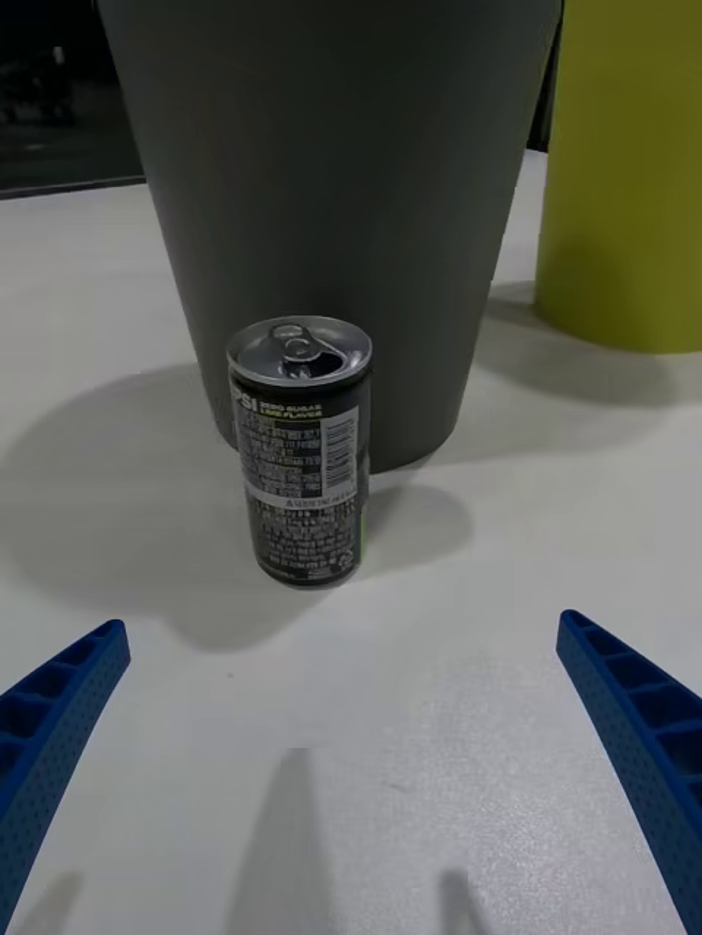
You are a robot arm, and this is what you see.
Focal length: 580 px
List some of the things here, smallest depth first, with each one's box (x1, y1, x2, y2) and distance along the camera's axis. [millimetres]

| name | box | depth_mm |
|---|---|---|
| black soda can | [227, 316, 371, 586] | 190 |
| dark gray bin | [101, 0, 560, 470] | 207 |
| yellow-green bin | [537, 0, 702, 354] | 395 |

